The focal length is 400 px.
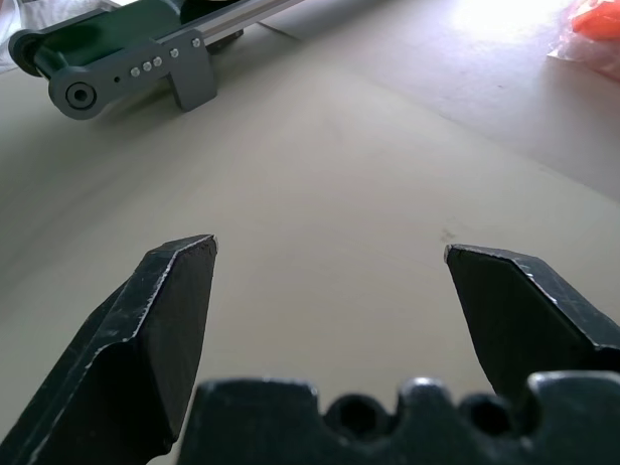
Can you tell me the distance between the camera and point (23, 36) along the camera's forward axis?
0.961 feet

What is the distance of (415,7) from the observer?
0.459 metres

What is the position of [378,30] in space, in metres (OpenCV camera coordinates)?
(0.074, -0.217, 0.426)

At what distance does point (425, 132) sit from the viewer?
32.0 centimetres

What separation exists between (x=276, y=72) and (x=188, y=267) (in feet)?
1.111

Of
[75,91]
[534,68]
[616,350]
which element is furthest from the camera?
[534,68]

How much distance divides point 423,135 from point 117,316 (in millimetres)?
298

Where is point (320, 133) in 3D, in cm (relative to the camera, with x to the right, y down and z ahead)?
(0.9, -8.0, 31.9)

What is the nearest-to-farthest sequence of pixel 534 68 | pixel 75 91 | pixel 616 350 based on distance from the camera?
1. pixel 616 350
2. pixel 75 91
3. pixel 534 68

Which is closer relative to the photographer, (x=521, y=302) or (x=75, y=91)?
(x=521, y=302)

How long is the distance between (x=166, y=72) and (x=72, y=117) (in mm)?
76

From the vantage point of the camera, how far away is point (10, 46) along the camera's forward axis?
0.299 meters

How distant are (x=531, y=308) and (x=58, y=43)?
33.5 centimetres

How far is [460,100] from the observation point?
34.6 cm

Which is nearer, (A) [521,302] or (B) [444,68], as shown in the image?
(A) [521,302]

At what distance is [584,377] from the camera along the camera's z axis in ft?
0.172

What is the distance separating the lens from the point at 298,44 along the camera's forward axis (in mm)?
410

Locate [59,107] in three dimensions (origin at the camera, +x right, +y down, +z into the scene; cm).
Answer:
(-17.2, -8.6, 26.9)

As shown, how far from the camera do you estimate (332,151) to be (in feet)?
1.001

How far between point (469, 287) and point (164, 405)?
6.9 cm

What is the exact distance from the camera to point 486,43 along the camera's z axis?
404 mm

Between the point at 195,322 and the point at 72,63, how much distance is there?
0.272 meters
